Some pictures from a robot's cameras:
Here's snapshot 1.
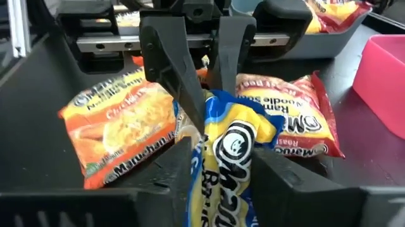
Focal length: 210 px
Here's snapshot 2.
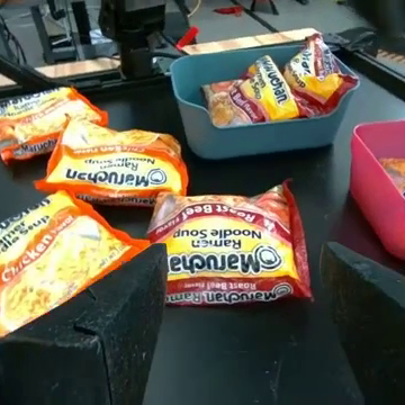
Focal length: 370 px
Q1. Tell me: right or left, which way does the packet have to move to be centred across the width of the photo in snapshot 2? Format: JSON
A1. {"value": "right"}

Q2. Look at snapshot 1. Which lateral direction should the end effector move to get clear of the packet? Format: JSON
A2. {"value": "left"}

